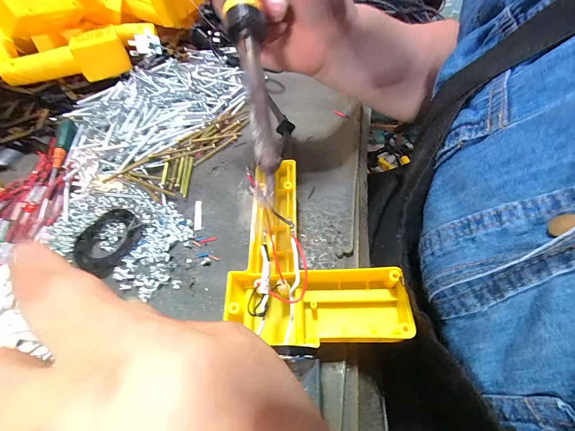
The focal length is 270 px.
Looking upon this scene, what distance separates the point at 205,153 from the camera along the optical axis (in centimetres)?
29.2

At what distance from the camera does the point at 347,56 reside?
0.737 feet

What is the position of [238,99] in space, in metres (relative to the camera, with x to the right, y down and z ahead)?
(-0.062, -0.149, 0.349)

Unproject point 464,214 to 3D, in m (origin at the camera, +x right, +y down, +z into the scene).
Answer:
(0.096, 0.000, 0.147)

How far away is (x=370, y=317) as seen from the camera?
0.604 feet

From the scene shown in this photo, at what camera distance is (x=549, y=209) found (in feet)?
0.397

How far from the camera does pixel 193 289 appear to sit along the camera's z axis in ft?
0.693

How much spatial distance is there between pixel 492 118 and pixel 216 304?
0.211 meters

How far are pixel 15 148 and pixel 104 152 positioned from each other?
14.1cm

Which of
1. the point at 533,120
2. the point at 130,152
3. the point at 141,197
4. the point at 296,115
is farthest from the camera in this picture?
the point at 296,115

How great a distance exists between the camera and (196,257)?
22.6 centimetres

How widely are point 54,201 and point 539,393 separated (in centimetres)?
38.2

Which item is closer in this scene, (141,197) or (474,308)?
(474,308)

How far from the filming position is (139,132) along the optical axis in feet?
1.005

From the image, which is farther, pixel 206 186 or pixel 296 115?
pixel 296 115

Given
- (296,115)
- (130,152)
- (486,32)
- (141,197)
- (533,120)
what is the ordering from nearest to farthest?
(533,120), (486,32), (141,197), (130,152), (296,115)

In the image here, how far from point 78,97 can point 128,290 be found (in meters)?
0.306

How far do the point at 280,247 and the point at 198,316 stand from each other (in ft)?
0.259

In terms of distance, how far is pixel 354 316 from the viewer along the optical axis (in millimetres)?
186

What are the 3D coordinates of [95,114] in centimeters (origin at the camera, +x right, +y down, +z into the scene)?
(-24.5, -13.0, 34.7)

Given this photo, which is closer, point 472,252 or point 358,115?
point 472,252

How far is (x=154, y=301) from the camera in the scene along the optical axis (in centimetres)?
20.8

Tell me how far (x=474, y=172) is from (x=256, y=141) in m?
0.120
